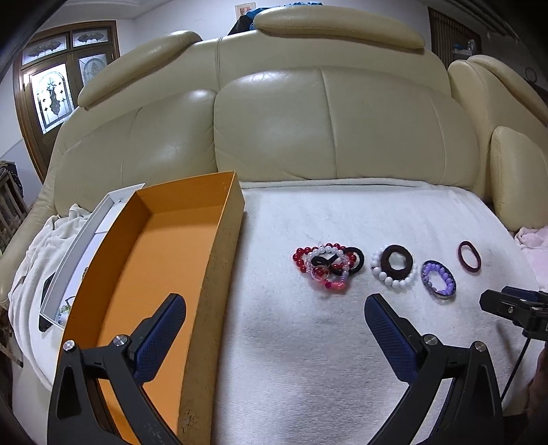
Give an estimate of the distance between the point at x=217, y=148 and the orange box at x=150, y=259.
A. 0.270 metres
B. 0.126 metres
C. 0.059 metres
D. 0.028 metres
A
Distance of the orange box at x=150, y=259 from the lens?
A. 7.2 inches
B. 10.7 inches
B
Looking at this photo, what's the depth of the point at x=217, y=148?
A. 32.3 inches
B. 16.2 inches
B
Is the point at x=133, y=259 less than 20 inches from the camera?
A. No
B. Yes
B
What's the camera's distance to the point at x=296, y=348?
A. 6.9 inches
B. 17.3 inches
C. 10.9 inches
A
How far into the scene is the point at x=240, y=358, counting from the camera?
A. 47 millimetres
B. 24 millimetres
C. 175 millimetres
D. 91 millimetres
C
